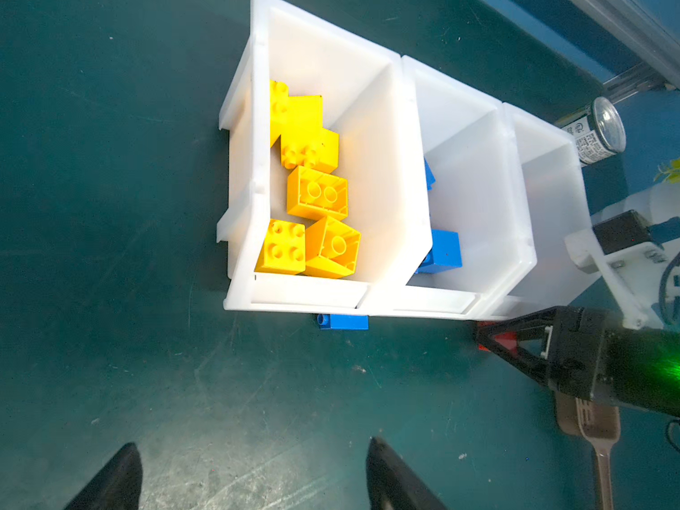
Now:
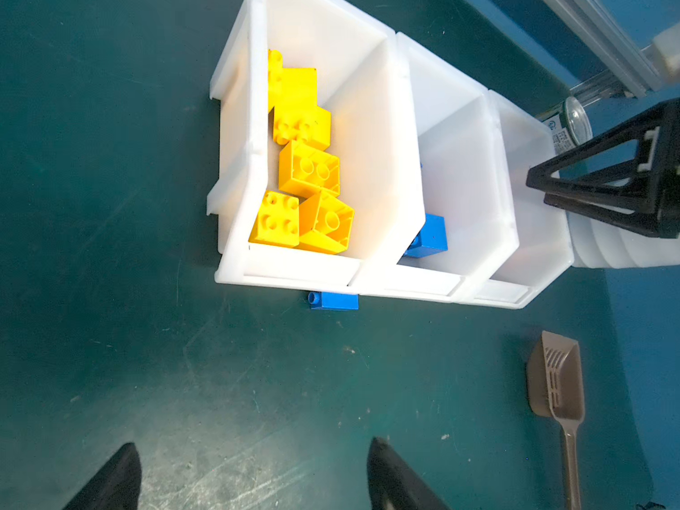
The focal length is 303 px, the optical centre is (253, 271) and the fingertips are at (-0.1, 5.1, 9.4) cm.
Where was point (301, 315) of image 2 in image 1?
[310, 335]
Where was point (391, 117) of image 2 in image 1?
[396, 142]
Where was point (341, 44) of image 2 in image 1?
[346, 69]
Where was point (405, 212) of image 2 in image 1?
[411, 237]
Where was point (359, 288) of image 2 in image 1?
[367, 310]
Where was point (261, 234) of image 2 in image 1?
[268, 263]
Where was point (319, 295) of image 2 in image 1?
[328, 317]
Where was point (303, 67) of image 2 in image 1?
[309, 94]
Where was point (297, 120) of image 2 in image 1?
[304, 146]
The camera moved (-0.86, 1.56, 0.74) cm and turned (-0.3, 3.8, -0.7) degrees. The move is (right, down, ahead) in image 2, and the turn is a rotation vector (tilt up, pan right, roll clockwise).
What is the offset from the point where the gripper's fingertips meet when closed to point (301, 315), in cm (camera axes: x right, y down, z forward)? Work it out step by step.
Same point in image 1: (310, 335)
Lens distortion: small
With the camera's turn undone = (310, 335) rotated by (0.3, -3.8, 0.7) degrees = (289, 333)
Shift in y = 333 − 315 = 18 px
Pixels from centre = 333 − 271 = 62 px
Depth = (focal length × move down − pixels from centre × move ahead) / shift = (303 × 1.56 − 62 × 0.74) / 18 = (472.68 − 45.88) / 18 = 426.8 / 18 = 23.7 cm
Right of the camera ≈ 3.7 cm
Down from the camera ≈ 3.2 cm
Offset = (right, down, depth) − fingertips = (3.7, 3.2, 23.7) − (-0.1, 5.1, 9.4) = (3.8, -1.9, 14.3) cm
If I closed now, would that point be between the fingertips? no
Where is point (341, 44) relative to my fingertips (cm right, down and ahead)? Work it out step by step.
Same point in image 1: (346, 69)
Lens distortion: small
With the camera's turn undone = (346, 69) rotated by (0.3, -3.8, 0.7) degrees = (327, 71)
Shift in y = 71 − 44 = 27 px
Pixels from centre = 71 − 271 = -200 px
Depth = (focal length × move down − pixels from centre × move ahead) / shift = (303 × 1.56 − (-200) × 0.74) / 27 = (472.68 − (-148)) / 27 = 620.68 / 27 = 23.0 cm
Right of the camera ≈ 6.7 cm
Down from the camera ≈ -16.2 cm
Offset = (right, down, depth) − fingertips = (6.7, -16.2, 23.0) − (-0.1, 5.1, 9.4) = (6.8, -21.3, 13.6) cm
If I closed now, would that point be between the fingertips? no
